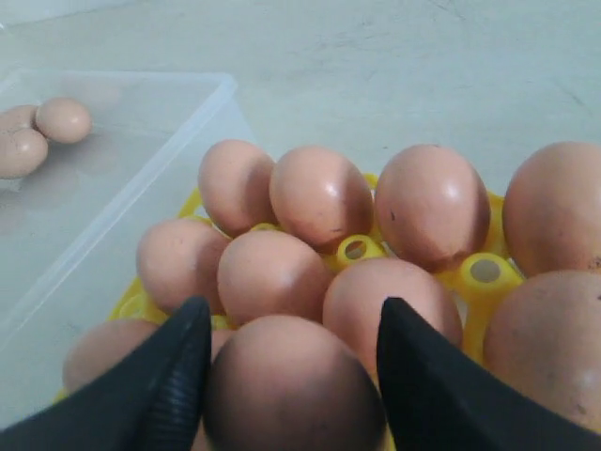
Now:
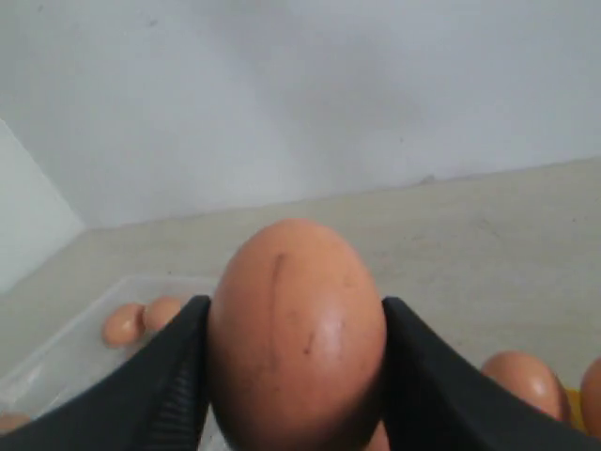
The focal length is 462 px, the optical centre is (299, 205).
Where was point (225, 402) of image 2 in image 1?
on the gripper
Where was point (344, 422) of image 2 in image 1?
moved
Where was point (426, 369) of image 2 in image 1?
on the gripper
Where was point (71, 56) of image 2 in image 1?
out of view
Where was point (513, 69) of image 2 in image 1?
out of view
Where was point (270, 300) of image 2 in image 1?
moved
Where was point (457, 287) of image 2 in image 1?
[409, 64]
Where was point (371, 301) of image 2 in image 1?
moved
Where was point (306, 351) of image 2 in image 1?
moved
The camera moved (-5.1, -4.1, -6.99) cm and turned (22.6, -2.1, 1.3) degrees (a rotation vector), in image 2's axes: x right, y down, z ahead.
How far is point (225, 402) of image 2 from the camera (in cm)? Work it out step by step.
In image 1: it moves with the camera, so can't triangulate
Depth by eye ~ 9.1 cm
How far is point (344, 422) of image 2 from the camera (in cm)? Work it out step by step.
In image 1: it moved, so can't triangulate
Depth by eye ~ 8.7 cm
